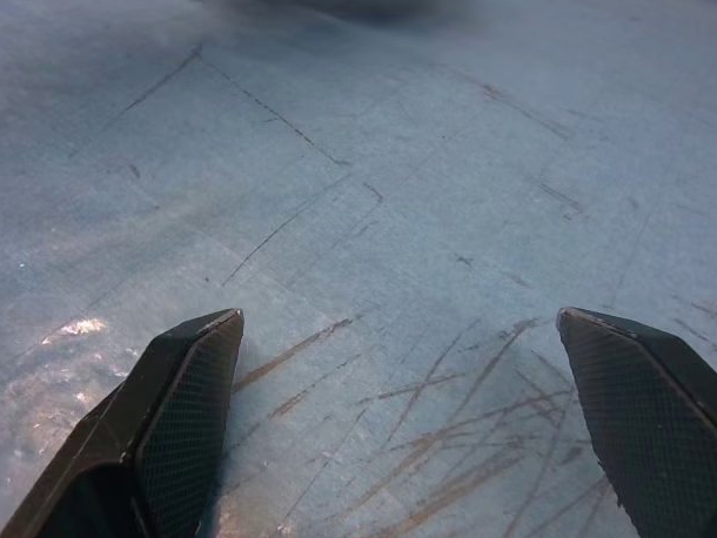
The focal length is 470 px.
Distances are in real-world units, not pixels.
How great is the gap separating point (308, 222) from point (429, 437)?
0.074 meters

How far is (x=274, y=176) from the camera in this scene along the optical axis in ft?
0.525

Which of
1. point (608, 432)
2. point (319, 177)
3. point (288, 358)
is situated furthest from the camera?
point (319, 177)

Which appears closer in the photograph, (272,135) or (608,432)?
(608,432)

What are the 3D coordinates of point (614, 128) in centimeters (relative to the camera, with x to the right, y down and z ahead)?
(11.6, -6.4, 21.1)

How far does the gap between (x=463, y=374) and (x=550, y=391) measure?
0.073 ft

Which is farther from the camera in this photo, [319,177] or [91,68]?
[91,68]

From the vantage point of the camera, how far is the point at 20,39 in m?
0.190

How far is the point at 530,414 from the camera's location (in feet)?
0.369

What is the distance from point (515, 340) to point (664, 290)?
0.062 m

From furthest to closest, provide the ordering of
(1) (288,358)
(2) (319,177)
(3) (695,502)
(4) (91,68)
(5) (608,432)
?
1. (4) (91,68)
2. (2) (319,177)
3. (1) (288,358)
4. (5) (608,432)
5. (3) (695,502)

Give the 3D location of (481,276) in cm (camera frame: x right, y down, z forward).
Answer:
(3.7, 0.2, 14.0)

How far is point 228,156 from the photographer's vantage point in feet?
0.538

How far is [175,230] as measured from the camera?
0.454 feet

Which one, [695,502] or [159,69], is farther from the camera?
[159,69]

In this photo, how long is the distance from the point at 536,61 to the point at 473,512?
231mm

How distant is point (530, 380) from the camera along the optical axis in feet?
0.389

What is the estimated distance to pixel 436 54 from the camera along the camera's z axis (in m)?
0.237

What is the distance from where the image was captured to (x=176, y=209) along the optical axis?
0.474ft

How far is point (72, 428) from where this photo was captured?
0.302 feet

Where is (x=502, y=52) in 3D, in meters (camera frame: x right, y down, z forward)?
(0.077, -0.116, 0.248)

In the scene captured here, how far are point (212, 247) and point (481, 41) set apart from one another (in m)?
0.200

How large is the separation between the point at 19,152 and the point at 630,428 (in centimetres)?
18.7
